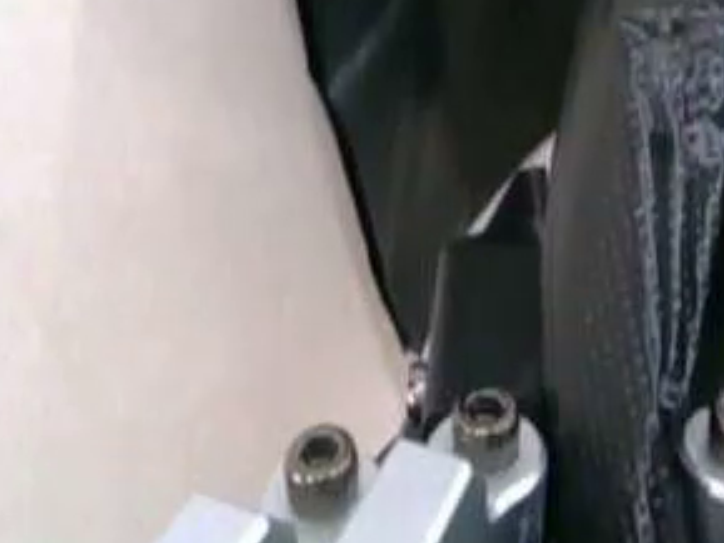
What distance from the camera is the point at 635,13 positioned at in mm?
101

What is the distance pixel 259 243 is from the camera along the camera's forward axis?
41.8cm

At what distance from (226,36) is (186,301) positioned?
0.102 metres

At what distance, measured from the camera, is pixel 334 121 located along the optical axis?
1.069 feet

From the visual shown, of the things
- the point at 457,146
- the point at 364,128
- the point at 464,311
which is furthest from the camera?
the point at 457,146

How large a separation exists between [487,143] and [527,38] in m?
0.048

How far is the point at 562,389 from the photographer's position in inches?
3.70

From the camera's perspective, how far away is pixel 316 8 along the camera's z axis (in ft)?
1.000

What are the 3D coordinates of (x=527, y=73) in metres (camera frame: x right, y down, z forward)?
(0.090, -0.079, 0.423)

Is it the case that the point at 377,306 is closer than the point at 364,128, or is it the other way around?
the point at 364,128

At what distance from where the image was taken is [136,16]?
35.7cm

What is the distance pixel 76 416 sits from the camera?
0.415m

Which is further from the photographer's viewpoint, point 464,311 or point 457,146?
point 457,146

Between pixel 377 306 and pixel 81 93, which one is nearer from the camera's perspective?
pixel 81 93

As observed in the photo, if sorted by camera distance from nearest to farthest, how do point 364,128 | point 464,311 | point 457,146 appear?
point 464,311
point 364,128
point 457,146

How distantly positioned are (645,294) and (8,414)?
1.213ft

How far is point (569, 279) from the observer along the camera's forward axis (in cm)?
9.7

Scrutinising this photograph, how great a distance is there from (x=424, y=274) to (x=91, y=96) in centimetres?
15.5

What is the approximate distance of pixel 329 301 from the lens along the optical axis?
446 mm

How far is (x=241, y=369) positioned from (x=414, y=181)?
131 millimetres

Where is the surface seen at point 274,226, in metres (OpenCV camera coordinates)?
(-0.041, -0.017, 0.418)

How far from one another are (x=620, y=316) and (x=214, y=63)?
1.022 ft

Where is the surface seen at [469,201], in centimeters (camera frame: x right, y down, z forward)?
(5.7, -2.7, 41.2)
